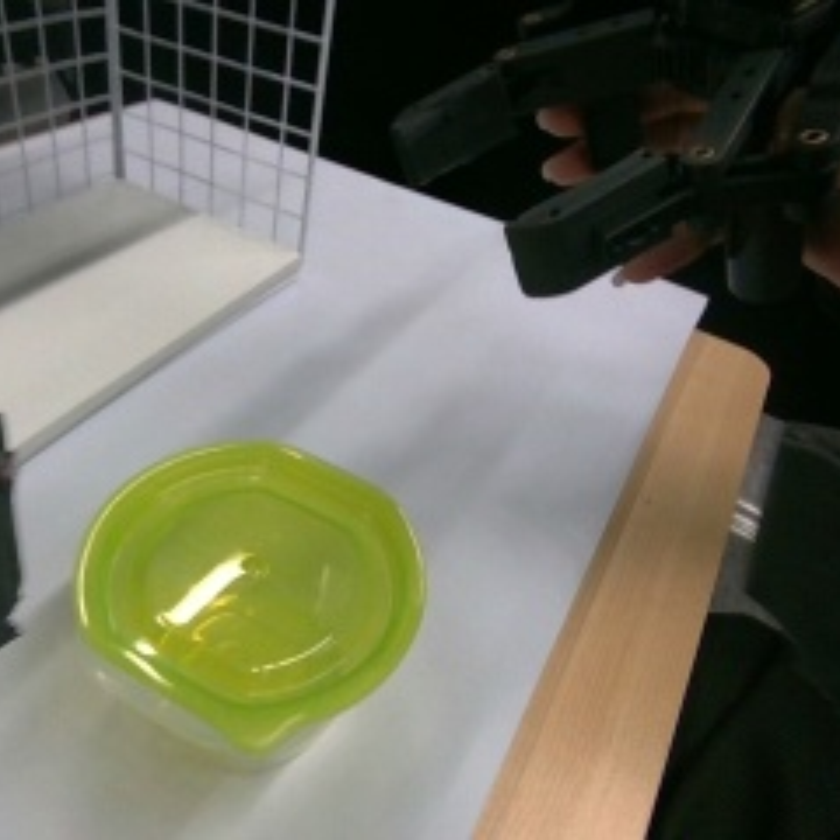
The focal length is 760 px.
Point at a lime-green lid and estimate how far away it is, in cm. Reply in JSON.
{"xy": [253, 572], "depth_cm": 24.4}
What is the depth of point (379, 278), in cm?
49.7
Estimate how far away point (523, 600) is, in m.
0.313
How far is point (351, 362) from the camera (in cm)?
42.2
